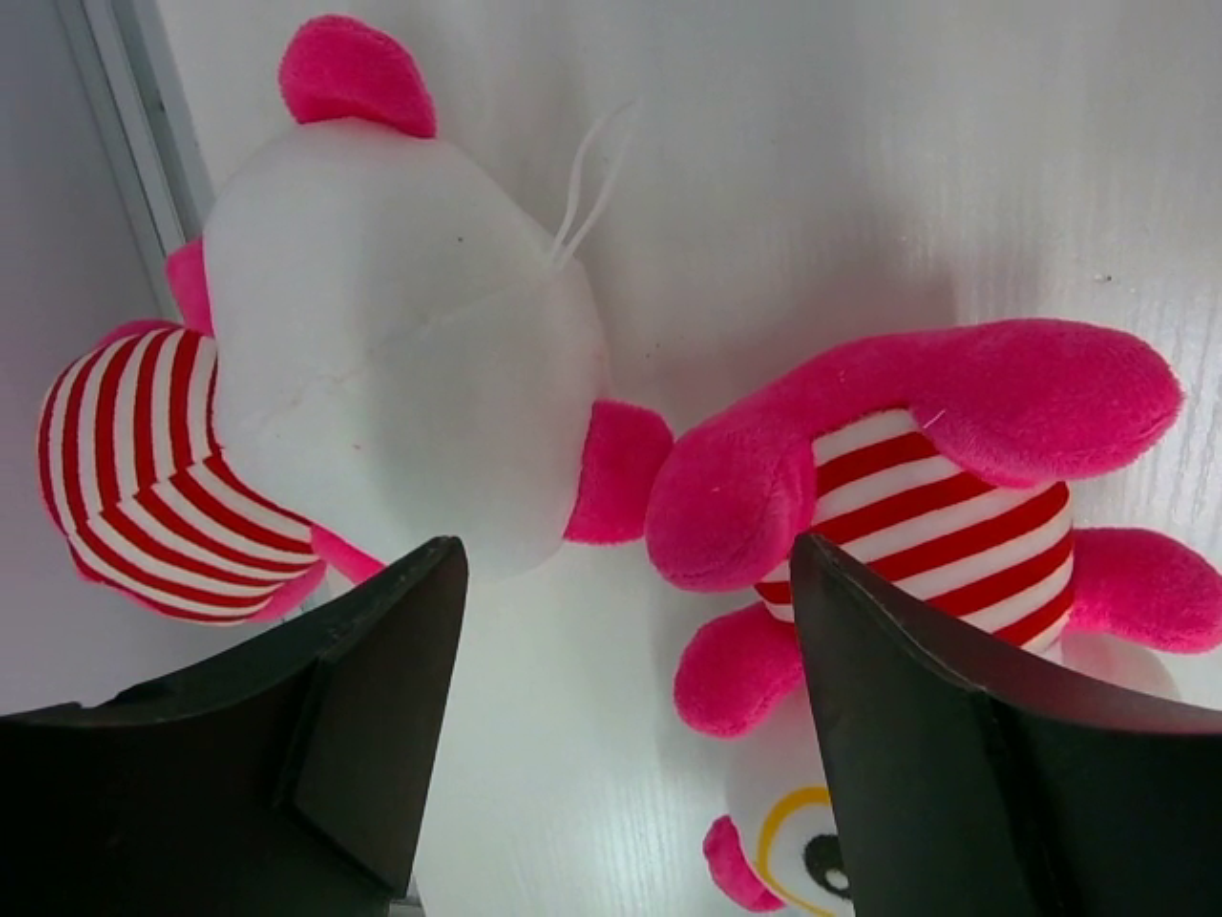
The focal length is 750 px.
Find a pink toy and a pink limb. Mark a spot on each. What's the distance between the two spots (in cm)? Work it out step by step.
Pink toy: at (927, 449), depth ≈ 17.1 cm
Pink limb: at (739, 667), depth ≈ 19.4 cm
Gap across the image ≈ 6.9 cm
Depth gap = 19.4 - 17.1 = 2.3 cm
Distance = sqrt(gap across the image^2 + depth gap^2) = sqrt(6.9^2 + 2.3^2) = 7.3 cm
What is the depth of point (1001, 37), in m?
0.18
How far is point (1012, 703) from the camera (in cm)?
6.6
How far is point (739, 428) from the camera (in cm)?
18.4
